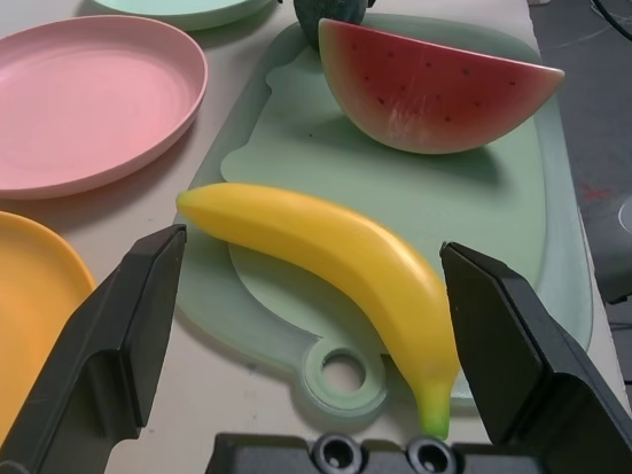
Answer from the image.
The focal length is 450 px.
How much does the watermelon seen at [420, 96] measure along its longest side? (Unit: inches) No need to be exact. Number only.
4
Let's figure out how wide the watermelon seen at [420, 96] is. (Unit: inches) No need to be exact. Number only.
2
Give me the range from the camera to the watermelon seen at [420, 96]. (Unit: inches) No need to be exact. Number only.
10
